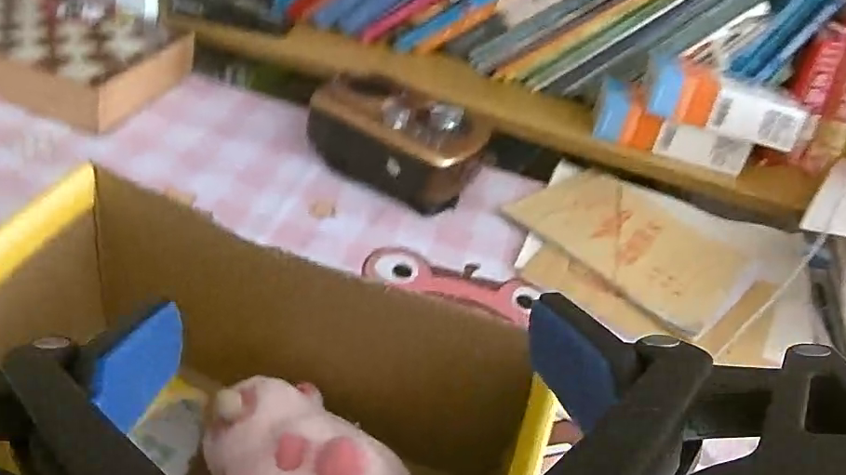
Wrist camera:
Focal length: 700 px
If the arm drove the camera straight at either of the brown radio or the pink plush toy at the same speed, which would leave more time to stop before impact?
Answer: The brown radio.
Using top-left origin pixel coordinates, which of the pink plush toy or the brown radio has the minimum vertical coordinate?
Answer: The brown radio.
